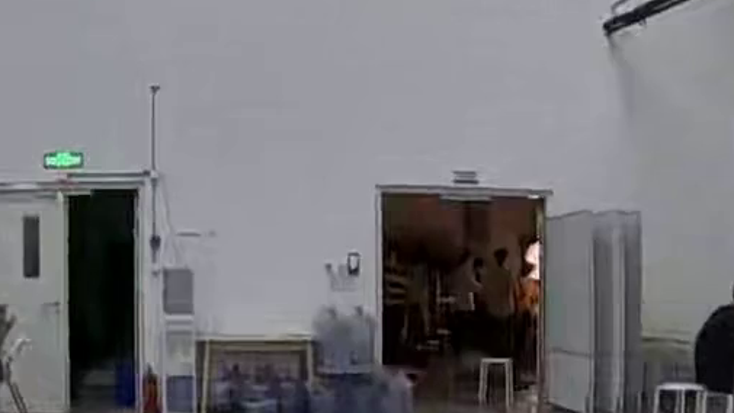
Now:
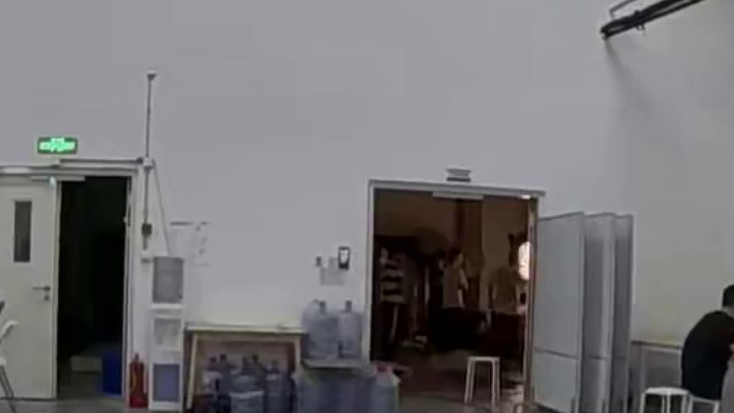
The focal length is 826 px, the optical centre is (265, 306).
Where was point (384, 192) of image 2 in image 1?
[391, 196]
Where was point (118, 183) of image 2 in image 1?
[125, 196]
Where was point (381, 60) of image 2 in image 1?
[384, 64]
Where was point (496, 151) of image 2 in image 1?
[499, 151]
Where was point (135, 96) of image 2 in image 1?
[140, 108]
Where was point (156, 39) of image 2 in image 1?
[158, 51]
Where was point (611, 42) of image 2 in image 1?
[613, 39]
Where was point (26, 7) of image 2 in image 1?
[28, 23]
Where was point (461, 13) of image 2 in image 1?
[462, 15]
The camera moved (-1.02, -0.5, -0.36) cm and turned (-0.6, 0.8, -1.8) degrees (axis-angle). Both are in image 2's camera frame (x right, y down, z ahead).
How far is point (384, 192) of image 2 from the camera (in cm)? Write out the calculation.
Same point in image 1: (391, 196)
Lens distortion: small
Corrected for the turn = (391, 196) rotated by (0.6, -0.8, 1.8) degrees = (383, 191)
Disparity in x = 383 - 384 = -1 px, too small to triangulate
Estimated depth ~ 744.3 cm
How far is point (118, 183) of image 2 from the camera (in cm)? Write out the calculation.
Same point in image 1: (125, 196)
Lens distortion: small
Corrected for the turn = (125, 196) rotated by (0.6, -0.8, 1.8) degrees = (117, 182)
Disparity in x = 117 - 118 = -1 px, too small to triangulate
Estimated depth ~ 712.7 cm
